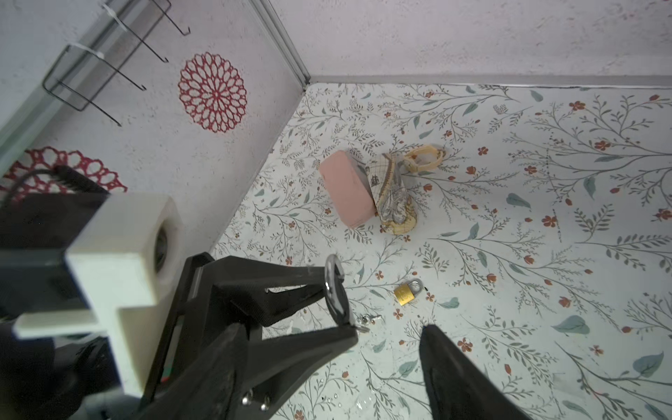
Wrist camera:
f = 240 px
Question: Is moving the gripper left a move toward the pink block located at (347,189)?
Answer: nope

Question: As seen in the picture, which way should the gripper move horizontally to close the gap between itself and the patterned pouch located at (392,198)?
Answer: right

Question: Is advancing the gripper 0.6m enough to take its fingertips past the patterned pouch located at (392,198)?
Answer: yep

